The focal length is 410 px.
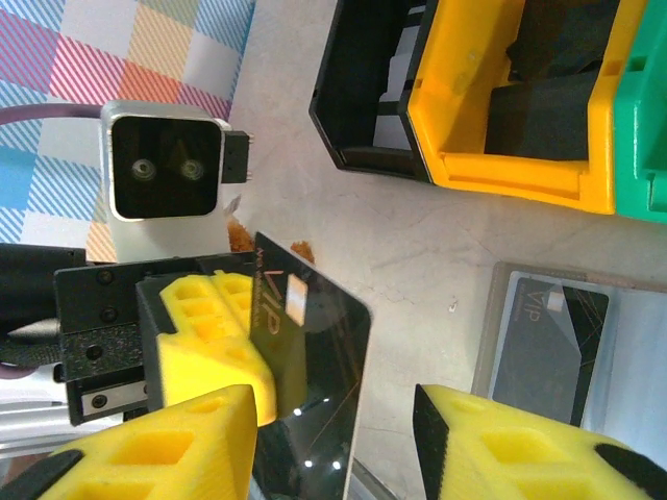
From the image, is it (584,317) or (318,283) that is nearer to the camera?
(318,283)

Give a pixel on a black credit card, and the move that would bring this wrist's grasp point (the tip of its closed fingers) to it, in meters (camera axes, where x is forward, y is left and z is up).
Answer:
(312, 354), offset (0.002, 0.005, 0.011)

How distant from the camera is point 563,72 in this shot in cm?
26.5

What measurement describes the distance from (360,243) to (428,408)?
32.6 centimetres

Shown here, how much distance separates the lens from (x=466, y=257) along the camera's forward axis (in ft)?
1.022

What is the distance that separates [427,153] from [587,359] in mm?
162

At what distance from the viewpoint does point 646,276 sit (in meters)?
0.224

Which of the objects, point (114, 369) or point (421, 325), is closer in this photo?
point (114, 369)

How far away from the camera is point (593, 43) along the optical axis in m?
0.253

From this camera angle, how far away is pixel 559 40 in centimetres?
26.9

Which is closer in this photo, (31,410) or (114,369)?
(114,369)

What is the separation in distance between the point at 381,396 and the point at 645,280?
0.214 meters

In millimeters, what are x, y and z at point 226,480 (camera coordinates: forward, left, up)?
(71, 18, -40)

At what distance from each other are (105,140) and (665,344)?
27.2cm

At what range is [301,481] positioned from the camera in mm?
104

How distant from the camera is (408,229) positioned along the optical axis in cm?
35.9

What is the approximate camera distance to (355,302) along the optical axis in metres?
0.080

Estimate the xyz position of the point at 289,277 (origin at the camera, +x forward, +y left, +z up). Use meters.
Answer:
(0.100, 0.010, -0.006)
